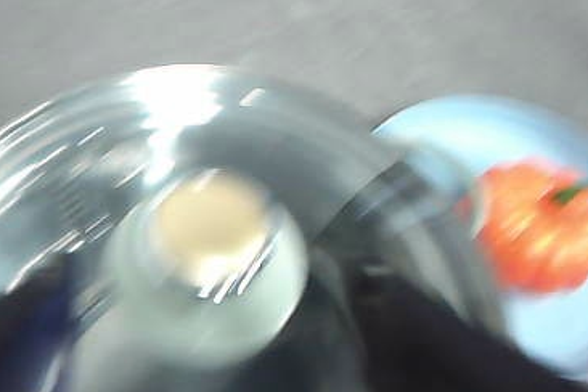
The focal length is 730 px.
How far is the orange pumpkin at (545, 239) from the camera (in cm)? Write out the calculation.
Real span ≈ 7.5 cm
Endpoints: (544, 291), (548, 166)
Span in pixels = √((548 - 544)² + (291 - 166)²) = 125 px
Depth = focal length · real span / span in pixels = 730 · 7.5 / 125 = 43.8 cm
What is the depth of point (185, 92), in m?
0.345
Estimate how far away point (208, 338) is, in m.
0.240
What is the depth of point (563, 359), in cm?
42.0
